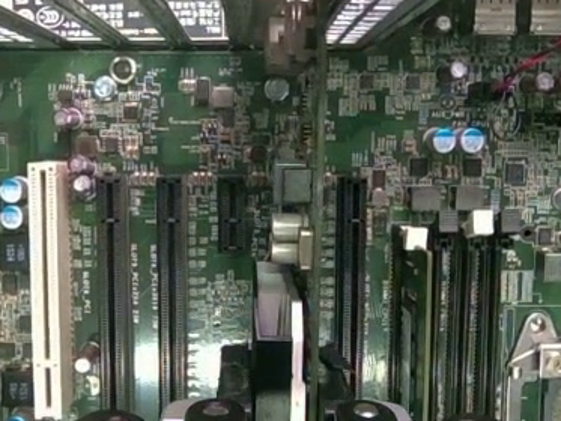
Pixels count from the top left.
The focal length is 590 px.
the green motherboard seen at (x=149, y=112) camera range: 20.0 centimetres
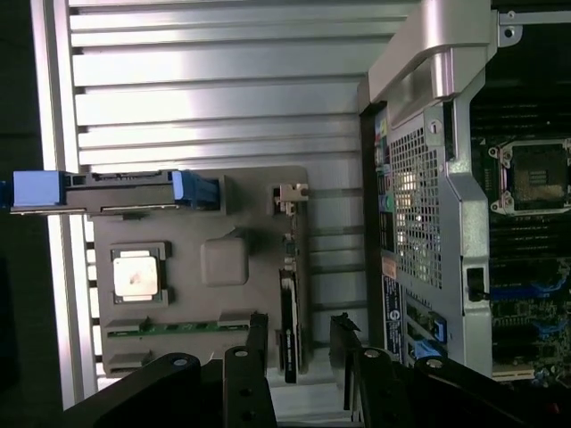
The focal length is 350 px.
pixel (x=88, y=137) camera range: 36.0 centimetres
